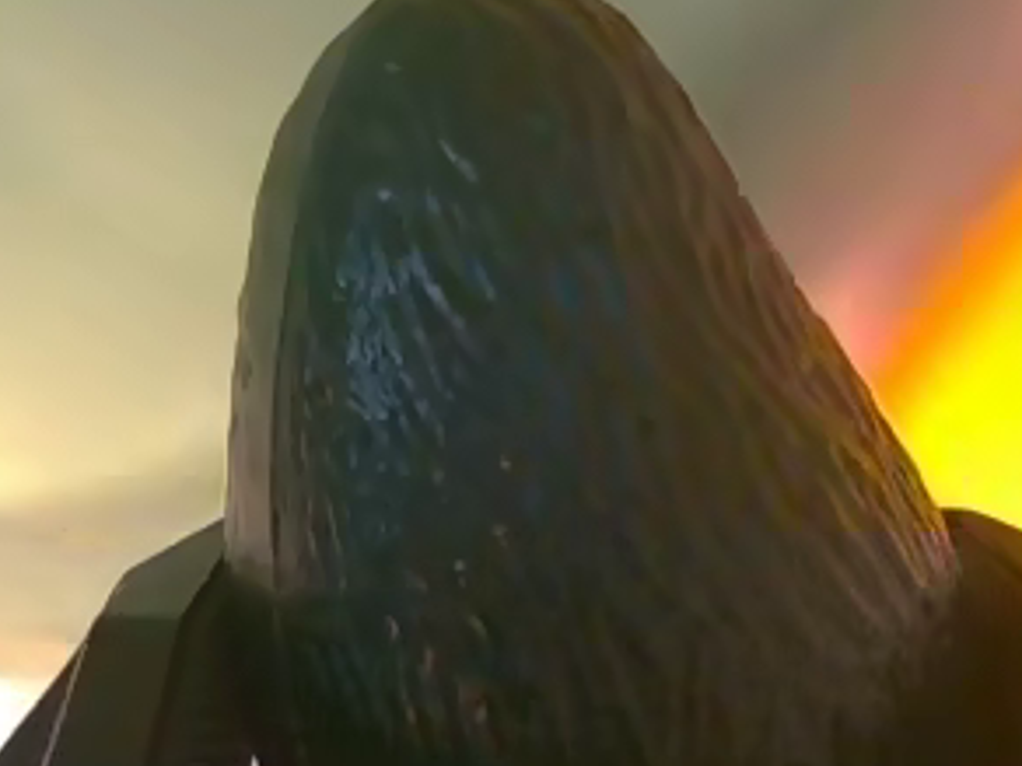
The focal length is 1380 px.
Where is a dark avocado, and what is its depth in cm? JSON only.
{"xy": [589, 547], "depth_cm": 8.9}
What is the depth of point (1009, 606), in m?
0.10
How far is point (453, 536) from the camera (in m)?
0.09
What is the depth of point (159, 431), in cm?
17.7
